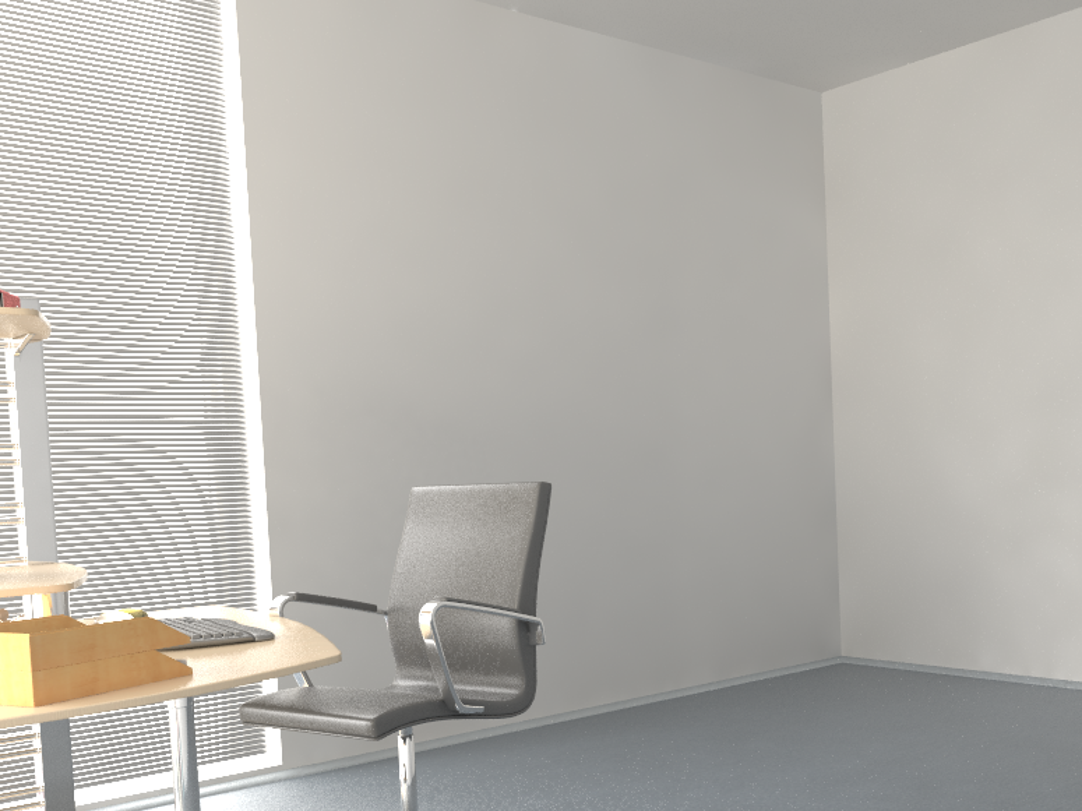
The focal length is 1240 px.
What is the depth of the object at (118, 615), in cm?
321.0
